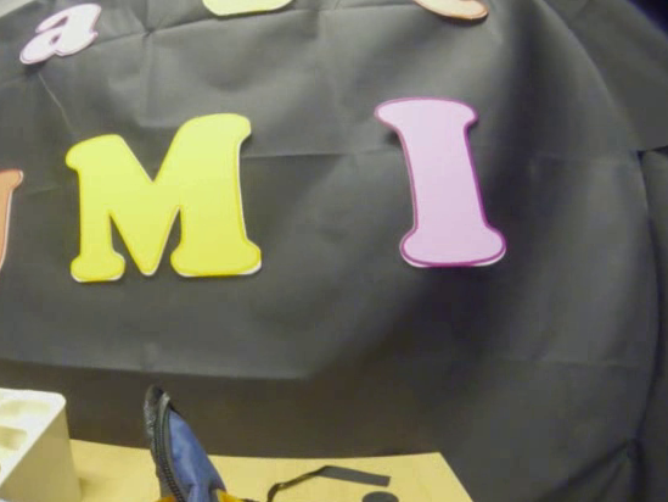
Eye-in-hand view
If I'm looking through this camera, how far away is the bag at (179, 457)? Measure in inches. Leave out the unit. 4.9
How far from the camera would you say point (292, 148) is? Measure in inches. Leave out the unit. 25.1
Which of point (324, 500) and point (183, 166) is at the greater distance from the camera? point (183, 166)
In three-dimensional space, how far apart are point (324, 500) and the bag at (179, 457)? Measure in inches. Leave out the unit. 18.6
